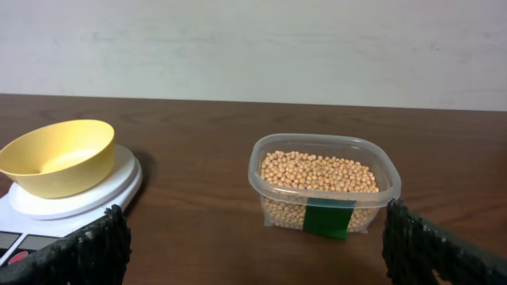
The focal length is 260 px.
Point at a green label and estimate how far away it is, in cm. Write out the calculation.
Position in the image: (326, 218)
Edge pixels: (305, 213), (349, 220)
Size in pixels = √((349 − 305)² + (220 − 213)²) = 45 px
Physical size ≈ 4.6 cm
Depth = focal length × physical size ÷ size in pixels = 260 × 4.6 ÷ 45 = 26.6 cm
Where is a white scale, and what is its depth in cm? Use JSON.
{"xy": [40, 220], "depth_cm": 28.4}
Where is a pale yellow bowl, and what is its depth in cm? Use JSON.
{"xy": [57, 161], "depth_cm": 33.5}
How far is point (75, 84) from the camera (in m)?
0.639
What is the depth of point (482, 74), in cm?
52.8
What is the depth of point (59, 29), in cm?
56.9
